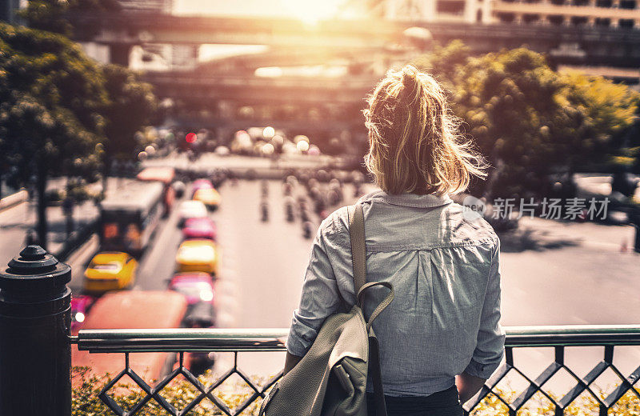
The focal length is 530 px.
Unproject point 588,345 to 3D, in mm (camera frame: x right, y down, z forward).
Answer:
(1356, 693, 2680)

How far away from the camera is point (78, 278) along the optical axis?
20062mm

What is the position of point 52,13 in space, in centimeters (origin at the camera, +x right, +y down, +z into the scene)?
(-1092, -795, 2166)

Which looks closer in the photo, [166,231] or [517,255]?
[517,255]

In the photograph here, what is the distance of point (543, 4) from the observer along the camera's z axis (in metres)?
59.0

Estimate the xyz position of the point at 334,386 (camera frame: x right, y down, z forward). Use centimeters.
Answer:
(4, 48, 142)

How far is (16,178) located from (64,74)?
14.5ft

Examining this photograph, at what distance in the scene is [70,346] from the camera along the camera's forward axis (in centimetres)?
237

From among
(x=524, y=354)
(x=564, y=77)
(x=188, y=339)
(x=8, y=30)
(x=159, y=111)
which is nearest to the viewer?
(x=188, y=339)

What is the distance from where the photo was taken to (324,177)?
47.8m

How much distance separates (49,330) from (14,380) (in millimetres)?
270

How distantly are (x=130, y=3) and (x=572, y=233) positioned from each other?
166ft

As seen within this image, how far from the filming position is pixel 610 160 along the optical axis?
82.6 feet

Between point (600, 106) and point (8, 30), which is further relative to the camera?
point (600, 106)

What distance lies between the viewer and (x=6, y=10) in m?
23.0

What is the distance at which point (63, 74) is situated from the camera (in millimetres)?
20734

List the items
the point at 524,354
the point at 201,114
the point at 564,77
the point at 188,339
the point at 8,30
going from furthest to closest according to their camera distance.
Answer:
1. the point at 201,114
2. the point at 564,77
3. the point at 8,30
4. the point at 524,354
5. the point at 188,339

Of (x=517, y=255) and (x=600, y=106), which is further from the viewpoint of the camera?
(x=600, y=106)

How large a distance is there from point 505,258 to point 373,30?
3485 cm

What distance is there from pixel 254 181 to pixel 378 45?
18031 millimetres

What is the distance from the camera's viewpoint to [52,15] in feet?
71.8

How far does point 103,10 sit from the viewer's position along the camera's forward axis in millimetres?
46688

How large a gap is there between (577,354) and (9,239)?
23.6m
